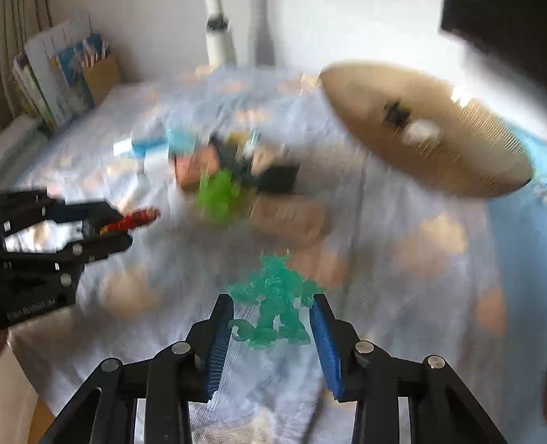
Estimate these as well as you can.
camera range to pixel (240, 355): 128 millimeters
nearest pick (pixel (128, 105), pixel (314, 260)): pixel (314, 260)
pixel (102, 335) or pixel (194, 104) farther away: pixel (194, 104)
